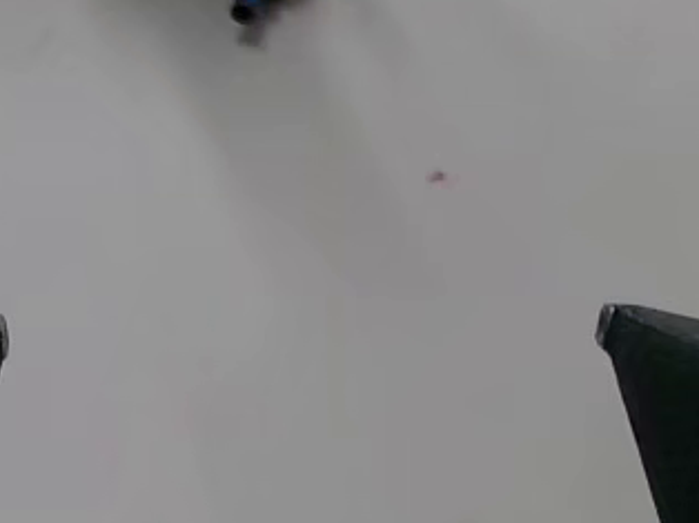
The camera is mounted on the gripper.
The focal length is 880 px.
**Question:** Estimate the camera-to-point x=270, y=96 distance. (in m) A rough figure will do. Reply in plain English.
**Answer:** 0.31 m.

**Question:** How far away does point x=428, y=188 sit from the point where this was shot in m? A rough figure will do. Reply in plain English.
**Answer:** About 0.30 m.

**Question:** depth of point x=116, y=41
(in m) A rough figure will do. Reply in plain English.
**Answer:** Around 0.32 m.

